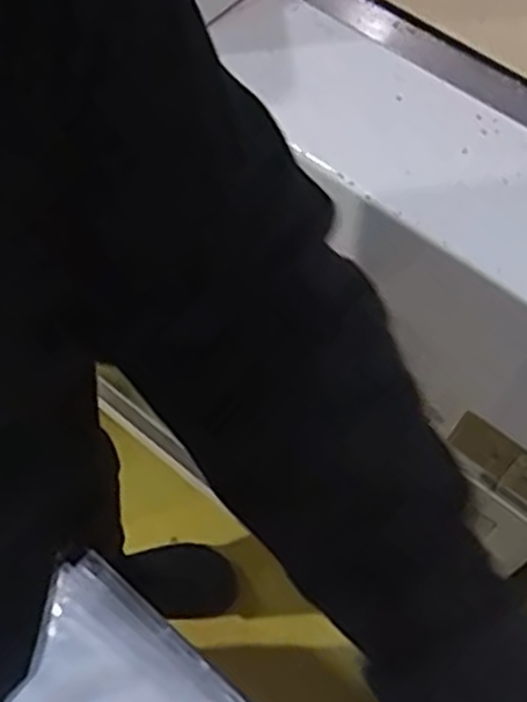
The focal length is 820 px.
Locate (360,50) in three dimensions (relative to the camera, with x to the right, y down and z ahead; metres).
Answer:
(0.072, -0.223, 0.602)

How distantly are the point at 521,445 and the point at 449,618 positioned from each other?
0.30m

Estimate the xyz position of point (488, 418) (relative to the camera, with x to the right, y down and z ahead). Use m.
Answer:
(0.168, 0.050, 0.621)

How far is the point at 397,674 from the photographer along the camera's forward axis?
358 mm

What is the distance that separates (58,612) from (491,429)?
13.48 inches

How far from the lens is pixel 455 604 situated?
340 millimetres

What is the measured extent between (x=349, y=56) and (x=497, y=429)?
298mm

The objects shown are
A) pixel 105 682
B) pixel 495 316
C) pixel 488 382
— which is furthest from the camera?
pixel 488 382

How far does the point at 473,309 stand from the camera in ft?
1.79

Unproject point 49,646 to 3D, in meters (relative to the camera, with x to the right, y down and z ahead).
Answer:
(-0.115, 0.159, 0.446)

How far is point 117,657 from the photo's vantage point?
0.44 m

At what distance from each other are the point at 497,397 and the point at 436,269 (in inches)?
4.45

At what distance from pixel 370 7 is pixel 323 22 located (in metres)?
0.04

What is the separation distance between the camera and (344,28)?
611 millimetres

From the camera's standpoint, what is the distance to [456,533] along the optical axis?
349 millimetres

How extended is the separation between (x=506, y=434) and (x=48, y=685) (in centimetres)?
36.2

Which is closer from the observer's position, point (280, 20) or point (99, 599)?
point (99, 599)

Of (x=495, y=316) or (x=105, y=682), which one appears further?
(x=495, y=316)

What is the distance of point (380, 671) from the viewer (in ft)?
1.21

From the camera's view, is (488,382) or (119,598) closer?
(119,598)

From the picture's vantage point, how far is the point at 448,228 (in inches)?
20.84

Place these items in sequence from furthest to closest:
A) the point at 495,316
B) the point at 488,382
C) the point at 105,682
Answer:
the point at 488,382 > the point at 495,316 > the point at 105,682

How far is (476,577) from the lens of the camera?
340mm
